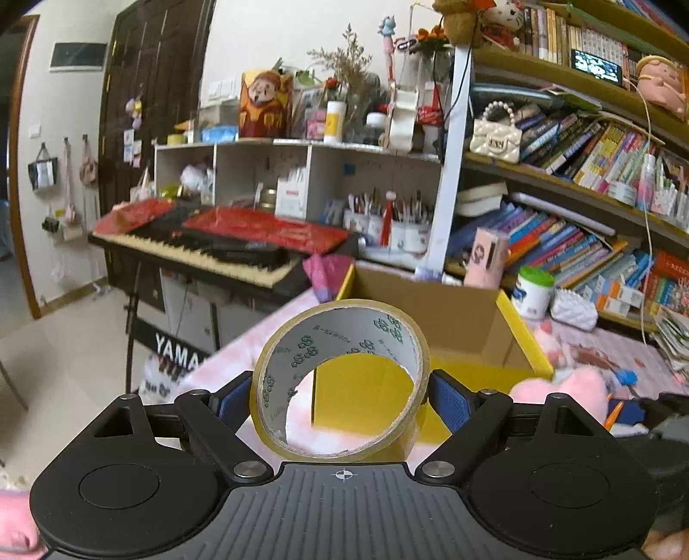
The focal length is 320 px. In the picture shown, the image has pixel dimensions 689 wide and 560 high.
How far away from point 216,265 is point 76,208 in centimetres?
198.6

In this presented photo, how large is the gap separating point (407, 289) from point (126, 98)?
2180 mm

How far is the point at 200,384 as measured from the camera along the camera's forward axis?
36.8cm

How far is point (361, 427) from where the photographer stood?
0.33 metres

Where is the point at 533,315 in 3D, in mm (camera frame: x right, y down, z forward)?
(424, 40, 638)

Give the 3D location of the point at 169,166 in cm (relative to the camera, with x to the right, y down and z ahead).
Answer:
(-77.6, -57.7, 117.7)

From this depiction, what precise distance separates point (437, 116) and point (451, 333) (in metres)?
0.61

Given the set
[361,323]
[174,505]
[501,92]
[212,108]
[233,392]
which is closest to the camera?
[174,505]

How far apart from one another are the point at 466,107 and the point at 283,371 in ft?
2.42

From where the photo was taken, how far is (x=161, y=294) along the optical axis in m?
1.75

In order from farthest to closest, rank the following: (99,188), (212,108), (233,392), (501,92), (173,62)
(99,188)
(173,62)
(212,108)
(501,92)
(233,392)

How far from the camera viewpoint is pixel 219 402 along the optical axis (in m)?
0.10

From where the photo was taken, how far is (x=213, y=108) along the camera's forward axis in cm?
99.8

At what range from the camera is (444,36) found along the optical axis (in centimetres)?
65.8

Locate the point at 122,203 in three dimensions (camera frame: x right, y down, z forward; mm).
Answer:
(-1508, -636, 1715)

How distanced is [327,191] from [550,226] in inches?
27.35

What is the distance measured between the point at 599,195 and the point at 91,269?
9.569ft

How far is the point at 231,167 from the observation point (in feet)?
3.57

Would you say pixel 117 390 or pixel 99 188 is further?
pixel 99 188

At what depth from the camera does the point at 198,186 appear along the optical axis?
1151mm

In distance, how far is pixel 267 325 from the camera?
0.52 metres

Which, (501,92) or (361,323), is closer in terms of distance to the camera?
(361,323)
